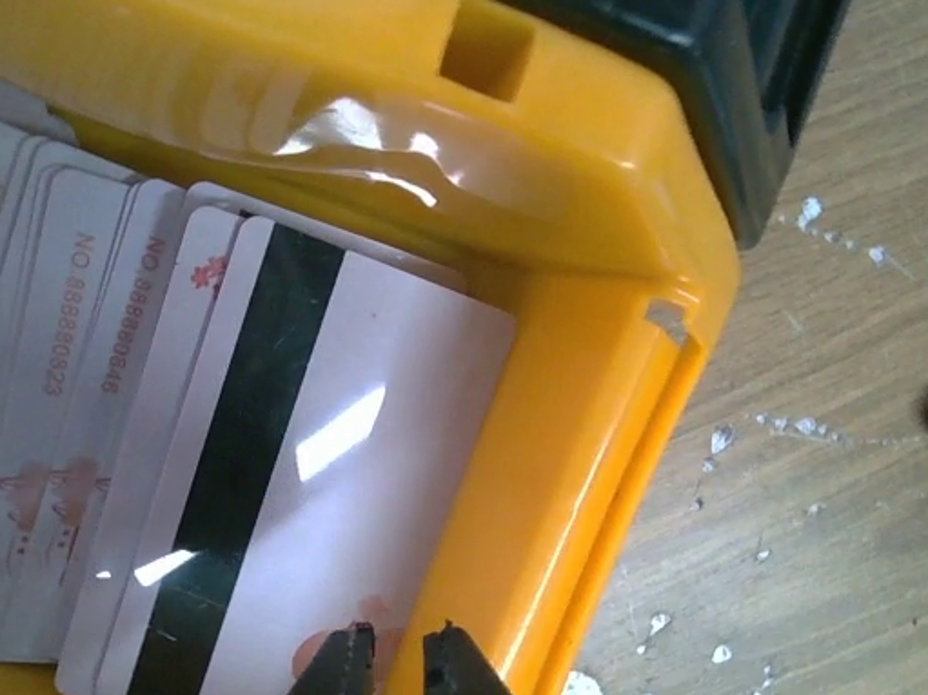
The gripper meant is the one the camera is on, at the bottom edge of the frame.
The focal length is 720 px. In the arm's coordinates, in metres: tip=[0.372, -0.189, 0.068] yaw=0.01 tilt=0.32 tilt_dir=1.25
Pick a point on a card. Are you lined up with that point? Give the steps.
Card: at (347, 365)
Going straight down, the gripper lands at: (376, 578)
Error right in the picture ≈ -0.005 m
Error up in the picture ≈ 0.039 m
Picture right, in the arm's axes = (cos(yaw), sin(yaw)) = (cos(0.01), sin(0.01)) = (1.000, 0.010)
Picture up, in the arm's axes = (-sin(yaw), cos(yaw)) = (-0.010, 1.000)
Move = error right · picture right + error up · picture up = -0.005 · (1.000, 0.010) + 0.039 · (-0.010, 1.000) = (-0.005, 0.039) m
Goal = tip + move = (0.372, -0.189) + (-0.005, 0.039) = (0.367, -0.150) m
Length of the move = √((-0.005)² + 0.039²) = 0.039 m
Lined up (within 0.02 m)? 0.039 ≥ 0.02, so no
